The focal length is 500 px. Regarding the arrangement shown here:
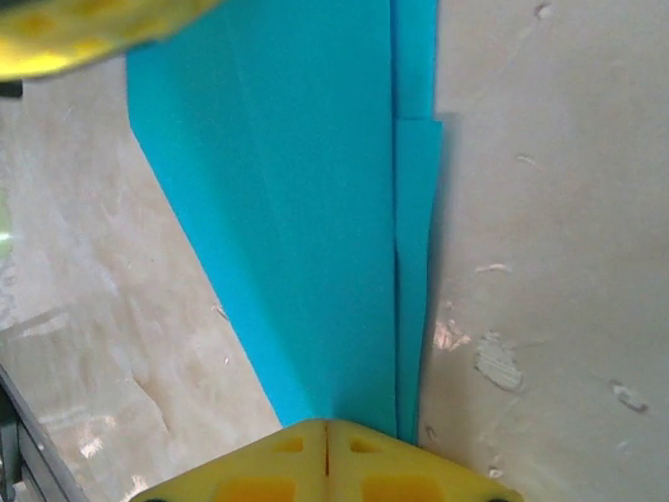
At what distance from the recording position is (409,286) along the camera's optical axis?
0.256ft

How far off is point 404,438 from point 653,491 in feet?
0.116

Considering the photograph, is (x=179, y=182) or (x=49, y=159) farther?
(x=49, y=159)

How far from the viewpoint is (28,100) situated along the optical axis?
20.3 centimetres

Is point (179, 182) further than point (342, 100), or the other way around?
point (179, 182)

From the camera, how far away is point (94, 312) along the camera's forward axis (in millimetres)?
180

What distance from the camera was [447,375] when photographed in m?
0.076

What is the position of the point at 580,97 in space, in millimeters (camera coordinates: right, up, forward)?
(29, 18, 59)

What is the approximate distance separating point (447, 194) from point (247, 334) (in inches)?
2.32

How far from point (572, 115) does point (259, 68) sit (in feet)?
0.193

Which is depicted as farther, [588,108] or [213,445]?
[213,445]

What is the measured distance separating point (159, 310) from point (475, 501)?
10.5 centimetres

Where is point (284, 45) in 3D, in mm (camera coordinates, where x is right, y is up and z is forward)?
(-9, 37, 89)

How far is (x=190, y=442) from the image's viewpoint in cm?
13.9

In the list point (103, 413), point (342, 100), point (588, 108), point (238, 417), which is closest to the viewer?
point (588, 108)

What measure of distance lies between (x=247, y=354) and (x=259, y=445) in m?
0.035

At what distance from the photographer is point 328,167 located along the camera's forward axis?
8.7 centimetres

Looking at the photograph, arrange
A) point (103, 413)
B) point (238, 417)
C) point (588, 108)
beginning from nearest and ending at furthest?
point (588, 108), point (238, 417), point (103, 413)

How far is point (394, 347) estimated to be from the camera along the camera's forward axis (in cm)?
8.1

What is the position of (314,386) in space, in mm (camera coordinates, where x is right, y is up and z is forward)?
(-4, -26, 97)

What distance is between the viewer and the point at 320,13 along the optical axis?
8.2cm

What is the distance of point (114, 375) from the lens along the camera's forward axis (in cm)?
17.5

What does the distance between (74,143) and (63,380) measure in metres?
0.111
